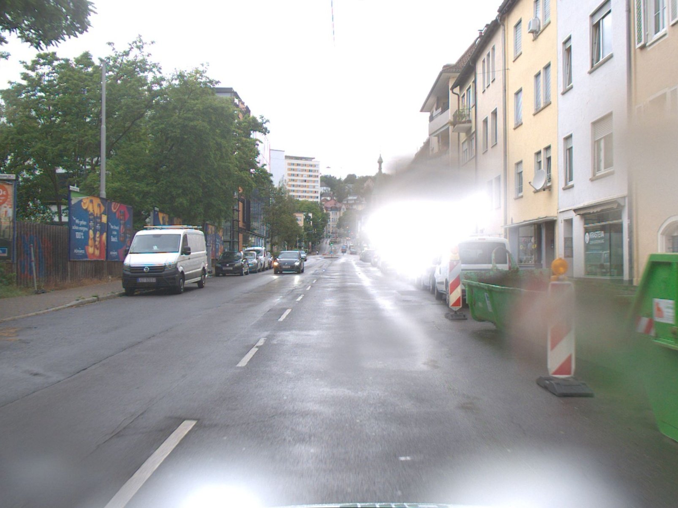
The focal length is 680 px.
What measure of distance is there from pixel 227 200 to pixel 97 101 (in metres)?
9.42

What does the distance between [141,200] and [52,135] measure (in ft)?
41.8

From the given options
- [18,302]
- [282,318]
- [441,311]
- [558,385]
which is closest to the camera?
[558,385]

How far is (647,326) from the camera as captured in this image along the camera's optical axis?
6088 millimetres

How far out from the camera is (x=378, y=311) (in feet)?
53.8

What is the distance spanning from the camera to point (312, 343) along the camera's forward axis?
1084 centimetres

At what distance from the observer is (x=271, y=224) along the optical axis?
2946 inches

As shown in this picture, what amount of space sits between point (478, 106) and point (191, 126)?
16332mm

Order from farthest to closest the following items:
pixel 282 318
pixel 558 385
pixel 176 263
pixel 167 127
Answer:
1. pixel 167 127
2. pixel 176 263
3. pixel 282 318
4. pixel 558 385

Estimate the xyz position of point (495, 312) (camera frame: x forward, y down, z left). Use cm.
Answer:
(1252, 103, -288)

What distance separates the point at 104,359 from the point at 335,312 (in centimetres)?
794

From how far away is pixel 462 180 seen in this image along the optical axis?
44479 millimetres

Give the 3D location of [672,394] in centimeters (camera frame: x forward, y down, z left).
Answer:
(570, 113, -281)

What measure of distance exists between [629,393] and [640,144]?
13141 millimetres

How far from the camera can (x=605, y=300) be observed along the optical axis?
27.0 feet

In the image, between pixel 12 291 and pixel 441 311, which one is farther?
pixel 12 291

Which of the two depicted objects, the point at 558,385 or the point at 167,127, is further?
the point at 167,127

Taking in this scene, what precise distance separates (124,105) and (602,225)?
1110 inches

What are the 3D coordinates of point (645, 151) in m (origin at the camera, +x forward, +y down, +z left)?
(17.82, -2.57, -8.09)

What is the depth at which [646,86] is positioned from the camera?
18016mm

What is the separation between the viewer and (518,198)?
30724 mm

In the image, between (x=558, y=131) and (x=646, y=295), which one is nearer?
(x=646, y=295)

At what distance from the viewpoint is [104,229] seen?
2986 centimetres
